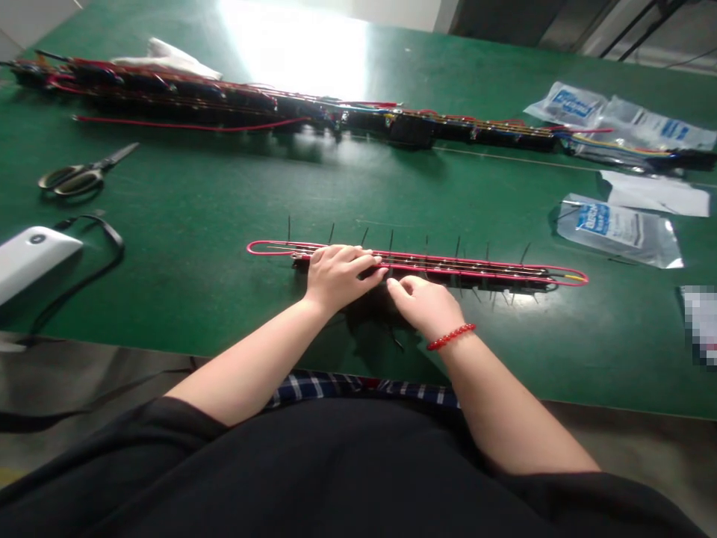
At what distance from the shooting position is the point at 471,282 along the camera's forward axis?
0.387 m

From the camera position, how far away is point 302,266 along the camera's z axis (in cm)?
38.6

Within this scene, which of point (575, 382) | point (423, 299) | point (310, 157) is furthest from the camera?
point (310, 157)

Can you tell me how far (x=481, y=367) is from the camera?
0.237 metres

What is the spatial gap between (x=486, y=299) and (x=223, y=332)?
0.413 m

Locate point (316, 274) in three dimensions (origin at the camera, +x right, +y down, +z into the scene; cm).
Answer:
(-5.8, 1.1, 33.7)

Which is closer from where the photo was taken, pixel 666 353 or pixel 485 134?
pixel 666 353

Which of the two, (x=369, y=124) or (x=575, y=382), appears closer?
(x=575, y=382)

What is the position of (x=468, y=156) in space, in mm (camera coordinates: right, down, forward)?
(242, -329, 513)

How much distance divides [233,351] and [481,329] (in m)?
0.345

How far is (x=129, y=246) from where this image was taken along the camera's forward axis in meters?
0.422

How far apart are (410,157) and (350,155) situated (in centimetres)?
12.8

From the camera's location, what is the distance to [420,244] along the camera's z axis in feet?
1.377

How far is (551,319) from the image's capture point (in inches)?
14.54

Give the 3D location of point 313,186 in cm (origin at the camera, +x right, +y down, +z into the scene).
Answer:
(-8.8, -21.6, 47.5)

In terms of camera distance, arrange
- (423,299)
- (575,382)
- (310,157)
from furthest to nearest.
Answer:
(310,157), (575,382), (423,299)

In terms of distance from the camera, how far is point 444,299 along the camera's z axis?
29.7 centimetres

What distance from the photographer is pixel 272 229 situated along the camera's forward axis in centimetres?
43.0

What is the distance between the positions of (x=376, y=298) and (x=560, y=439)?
0.271 m

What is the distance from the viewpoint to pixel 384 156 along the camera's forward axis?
0.509 meters

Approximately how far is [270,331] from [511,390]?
274mm

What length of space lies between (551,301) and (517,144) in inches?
18.49

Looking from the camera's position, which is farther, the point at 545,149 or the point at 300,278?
the point at 545,149
